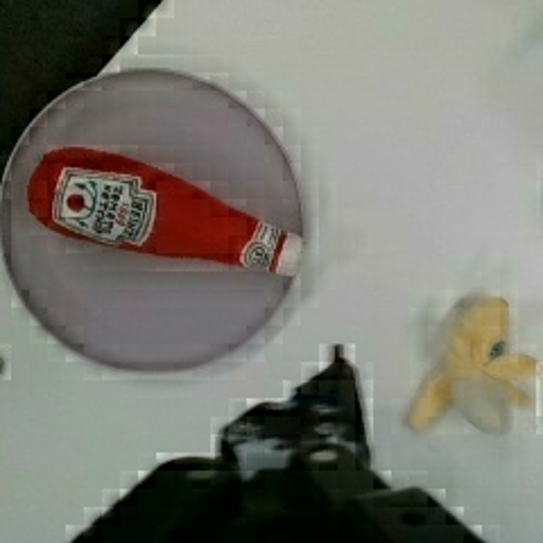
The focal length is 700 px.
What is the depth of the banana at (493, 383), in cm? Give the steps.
Real span ≈ 7.9 cm
Edges: (446, 358), (528, 402)
Span in the image = sqrt((528 - 446)^2 + (402 - 358)^2) = 93 px
Depth = focal length * real span / span in the image = 700 * 7.9 / 93 = 59.5 cm
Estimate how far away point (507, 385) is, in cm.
59.3
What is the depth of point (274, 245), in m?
0.552
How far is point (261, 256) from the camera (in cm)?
55.1
